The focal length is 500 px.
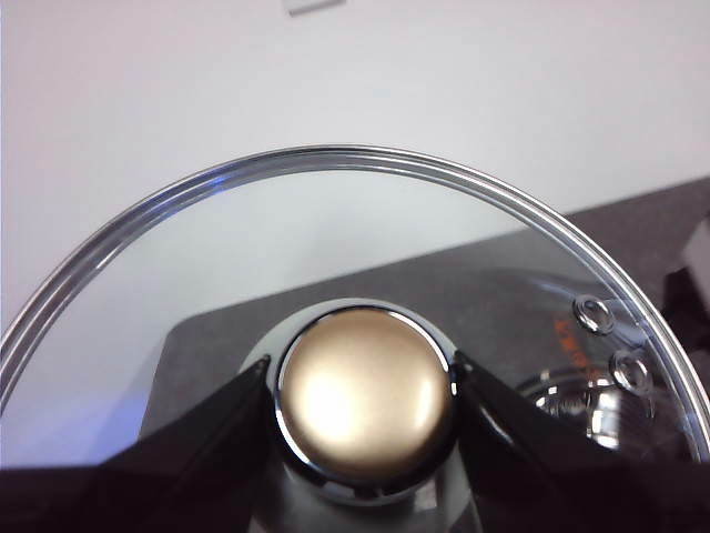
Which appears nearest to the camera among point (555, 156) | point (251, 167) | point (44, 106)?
point (251, 167)

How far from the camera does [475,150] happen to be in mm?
875

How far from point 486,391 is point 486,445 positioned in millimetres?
11

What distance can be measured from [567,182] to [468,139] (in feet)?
0.724

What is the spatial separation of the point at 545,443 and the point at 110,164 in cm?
83.7

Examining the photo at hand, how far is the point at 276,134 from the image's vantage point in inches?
31.66

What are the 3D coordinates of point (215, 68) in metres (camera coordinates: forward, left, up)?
(0.742, 0.216, 0.292)

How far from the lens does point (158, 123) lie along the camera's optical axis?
76.3cm

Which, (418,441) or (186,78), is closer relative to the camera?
(418,441)

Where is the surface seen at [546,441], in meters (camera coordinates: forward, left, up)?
(0.085, -0.031, -0.029)

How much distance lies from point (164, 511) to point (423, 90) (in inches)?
31.95

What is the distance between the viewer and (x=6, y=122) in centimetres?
72.4

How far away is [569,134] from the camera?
88.6cm

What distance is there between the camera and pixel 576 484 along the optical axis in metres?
0.069

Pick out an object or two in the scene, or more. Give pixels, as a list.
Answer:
- glass lid (333, 223)

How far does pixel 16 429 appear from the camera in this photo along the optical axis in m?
0.209

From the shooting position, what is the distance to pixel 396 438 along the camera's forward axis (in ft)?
0.334

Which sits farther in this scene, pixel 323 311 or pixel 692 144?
pixel 692 144
